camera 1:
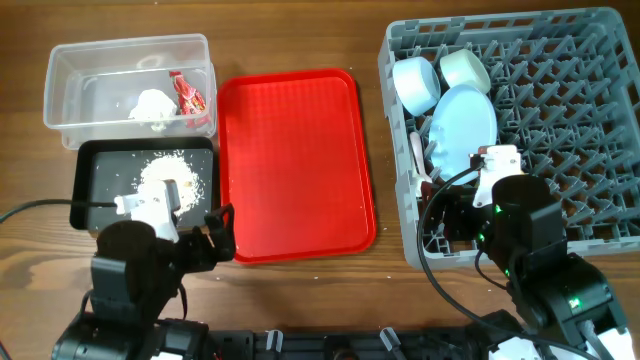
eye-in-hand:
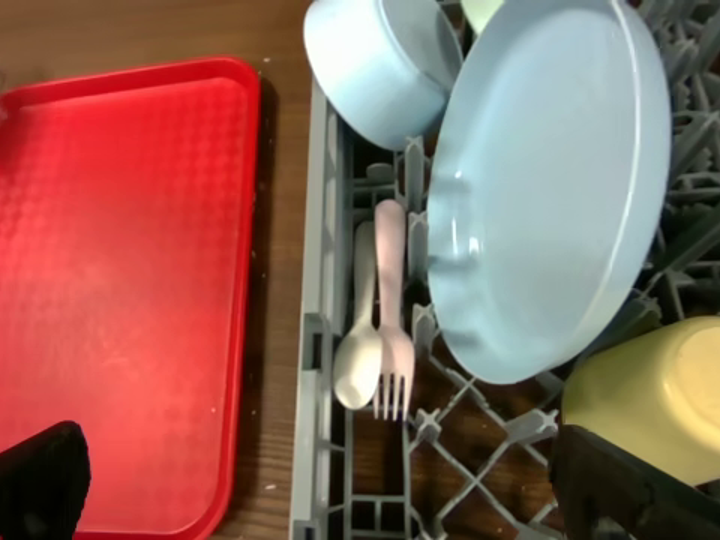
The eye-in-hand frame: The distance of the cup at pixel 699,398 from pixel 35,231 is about 47.0cm.
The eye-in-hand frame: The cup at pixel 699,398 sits 19.6cm from the camera.
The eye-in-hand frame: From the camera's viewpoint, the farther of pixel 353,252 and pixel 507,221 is pixel 353,252.
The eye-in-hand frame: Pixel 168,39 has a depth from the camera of 47.7cm.
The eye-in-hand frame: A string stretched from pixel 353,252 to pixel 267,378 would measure 10.7cm.
